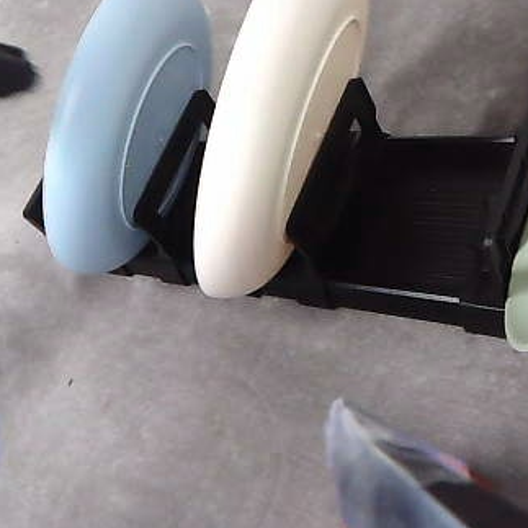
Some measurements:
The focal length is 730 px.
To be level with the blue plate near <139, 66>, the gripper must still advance 12 in.
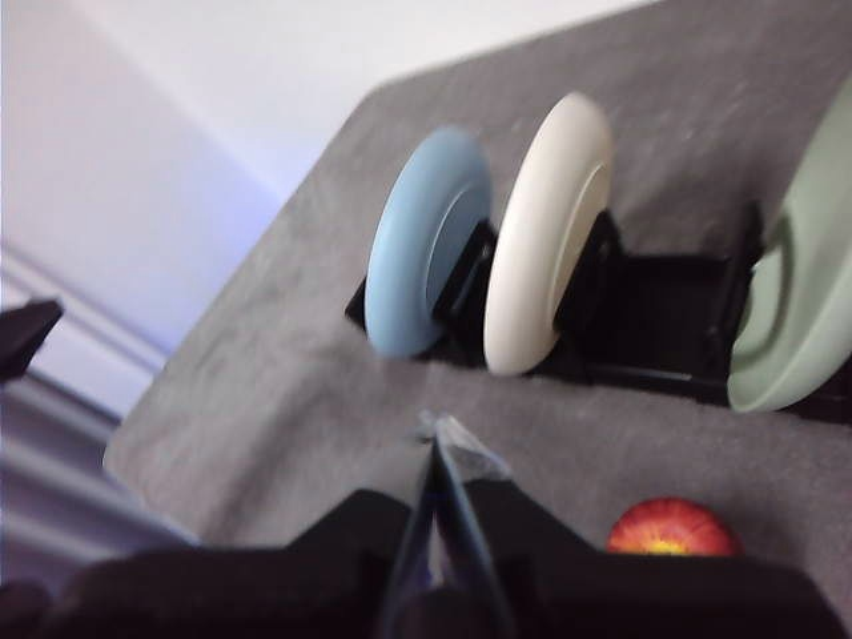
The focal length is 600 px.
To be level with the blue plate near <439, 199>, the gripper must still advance 12 in.
